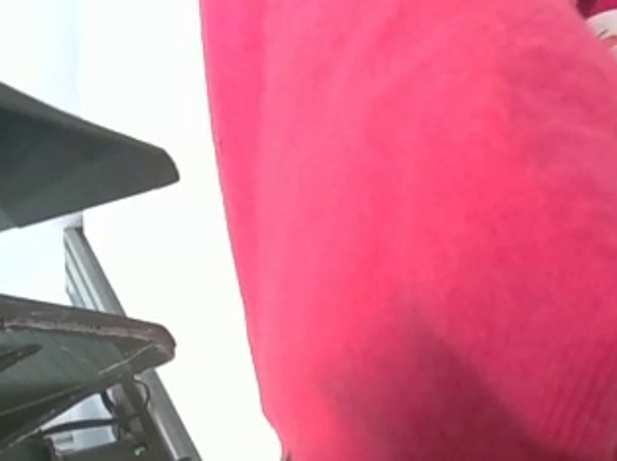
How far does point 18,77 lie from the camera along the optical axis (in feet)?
2.376

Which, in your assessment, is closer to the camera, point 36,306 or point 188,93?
point 36,306

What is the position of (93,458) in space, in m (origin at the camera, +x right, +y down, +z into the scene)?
(-0.158, 0.167, 0.562)

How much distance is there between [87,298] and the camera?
75.1 cm

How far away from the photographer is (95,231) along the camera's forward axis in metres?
0.712

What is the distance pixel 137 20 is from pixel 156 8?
0.041 meters

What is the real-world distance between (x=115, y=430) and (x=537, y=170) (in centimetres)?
58.3

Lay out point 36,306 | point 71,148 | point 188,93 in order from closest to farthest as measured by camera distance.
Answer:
point 36,306 → point 71,148 → point 188,93

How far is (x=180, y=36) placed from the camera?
1.485 feet

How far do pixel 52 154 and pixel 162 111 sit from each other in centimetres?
21.9

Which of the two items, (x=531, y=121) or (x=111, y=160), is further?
(x=111, y=160)

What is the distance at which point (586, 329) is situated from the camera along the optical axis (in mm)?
60

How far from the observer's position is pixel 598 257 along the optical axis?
0.204 ft

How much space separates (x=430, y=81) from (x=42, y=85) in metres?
0.713

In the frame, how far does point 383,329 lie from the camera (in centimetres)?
7.2

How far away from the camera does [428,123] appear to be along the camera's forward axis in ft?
0.248

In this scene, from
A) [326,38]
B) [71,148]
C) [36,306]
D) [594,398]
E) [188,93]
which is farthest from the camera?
[188,93]

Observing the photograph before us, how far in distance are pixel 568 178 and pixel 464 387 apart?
2.0 centimetres

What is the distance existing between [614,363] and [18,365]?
0.626 ft

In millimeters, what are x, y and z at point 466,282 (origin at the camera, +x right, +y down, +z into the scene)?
(14, 5, 66)

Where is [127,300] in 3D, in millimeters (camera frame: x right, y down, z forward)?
(-146, 58, 637)

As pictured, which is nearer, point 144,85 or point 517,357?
point 517,357

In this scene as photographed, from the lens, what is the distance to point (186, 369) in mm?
516
